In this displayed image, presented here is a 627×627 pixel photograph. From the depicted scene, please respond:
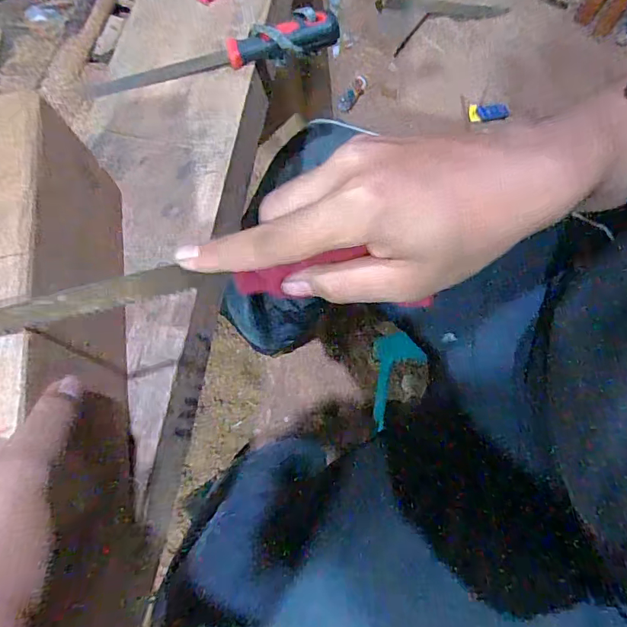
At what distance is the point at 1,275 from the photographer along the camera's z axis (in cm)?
23.7

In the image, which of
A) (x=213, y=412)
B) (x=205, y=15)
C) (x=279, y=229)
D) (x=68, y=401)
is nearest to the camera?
(x=279, y=229)

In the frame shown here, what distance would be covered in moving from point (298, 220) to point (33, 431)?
0.148m

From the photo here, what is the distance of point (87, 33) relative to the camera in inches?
47.08

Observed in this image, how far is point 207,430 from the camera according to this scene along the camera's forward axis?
904 millimetres

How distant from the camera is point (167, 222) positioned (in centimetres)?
37.6

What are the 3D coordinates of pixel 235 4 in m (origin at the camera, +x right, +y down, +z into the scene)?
(-0.079, -0.322, 0.430)

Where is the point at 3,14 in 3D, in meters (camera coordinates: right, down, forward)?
(-0.897, -0.883, 1.260)

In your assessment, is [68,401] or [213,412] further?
[213,412]

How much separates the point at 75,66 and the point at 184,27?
0.892 meters

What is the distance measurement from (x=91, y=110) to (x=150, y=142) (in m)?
0.078

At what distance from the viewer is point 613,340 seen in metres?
0.320

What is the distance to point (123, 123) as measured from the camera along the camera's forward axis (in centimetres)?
40.4

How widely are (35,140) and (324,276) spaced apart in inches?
7.62

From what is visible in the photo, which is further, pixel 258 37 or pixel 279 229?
pixel 258 37

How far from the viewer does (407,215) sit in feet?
0.581

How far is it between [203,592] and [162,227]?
313 millimetres

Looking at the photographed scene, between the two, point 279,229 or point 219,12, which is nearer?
point 279,229

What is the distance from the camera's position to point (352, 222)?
0.178m

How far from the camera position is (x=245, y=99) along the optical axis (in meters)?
0.400

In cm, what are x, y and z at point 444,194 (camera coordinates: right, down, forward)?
(5.5, -5.2, 17.8)

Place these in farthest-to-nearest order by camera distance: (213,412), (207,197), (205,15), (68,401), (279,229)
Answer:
(213,412)
(205,15)
(207,197)
(68,401)
(279,229)

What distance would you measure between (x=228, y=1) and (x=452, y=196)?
1.304ft
